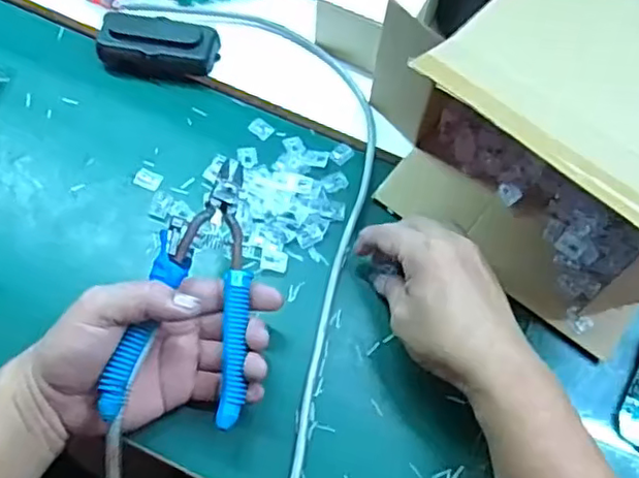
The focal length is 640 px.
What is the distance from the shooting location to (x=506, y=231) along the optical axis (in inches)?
20.90

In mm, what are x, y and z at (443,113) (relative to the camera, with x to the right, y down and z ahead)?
(109, -111, 555)

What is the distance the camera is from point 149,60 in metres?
0.580

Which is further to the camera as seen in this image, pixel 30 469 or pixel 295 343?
pixel 295 343

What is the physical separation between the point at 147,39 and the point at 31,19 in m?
0.135

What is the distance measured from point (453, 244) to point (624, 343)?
0.567 ft

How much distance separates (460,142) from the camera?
550 mm

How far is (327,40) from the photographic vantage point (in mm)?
589

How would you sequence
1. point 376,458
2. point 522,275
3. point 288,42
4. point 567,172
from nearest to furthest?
point 567,172 → point 376,458 → point 522,275 → point 288,42

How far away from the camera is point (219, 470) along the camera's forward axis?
1.446ft

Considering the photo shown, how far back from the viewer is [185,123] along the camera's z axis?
0.570 m

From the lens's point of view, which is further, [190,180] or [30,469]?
[190,180]

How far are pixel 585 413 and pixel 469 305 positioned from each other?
154 millimetres

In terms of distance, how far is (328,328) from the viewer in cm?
49.1

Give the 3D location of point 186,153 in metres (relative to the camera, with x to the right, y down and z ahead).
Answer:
(-0.116, -0.075, 0.556)

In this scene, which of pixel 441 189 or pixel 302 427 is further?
pixel 441 189

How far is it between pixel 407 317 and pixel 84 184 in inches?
11.64

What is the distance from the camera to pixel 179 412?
45.7cm

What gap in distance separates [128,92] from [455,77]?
32.0cm

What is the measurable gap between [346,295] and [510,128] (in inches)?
7.31

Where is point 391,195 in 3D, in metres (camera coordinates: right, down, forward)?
(0.062, -0.037, 0.541)

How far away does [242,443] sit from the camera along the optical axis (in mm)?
451

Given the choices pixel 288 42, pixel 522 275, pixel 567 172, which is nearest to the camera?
pixel 567 172
